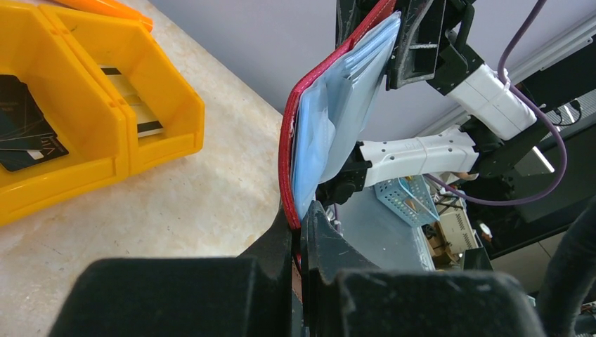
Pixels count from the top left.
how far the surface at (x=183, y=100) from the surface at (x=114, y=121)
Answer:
About 12.3 centimetres.
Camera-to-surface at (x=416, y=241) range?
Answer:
About 90.7 centimetres.
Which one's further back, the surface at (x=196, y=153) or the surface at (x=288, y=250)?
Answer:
The surface at (x=196, y=153).
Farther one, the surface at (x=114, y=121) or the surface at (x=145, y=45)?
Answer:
The surface at (x=145, y=45).
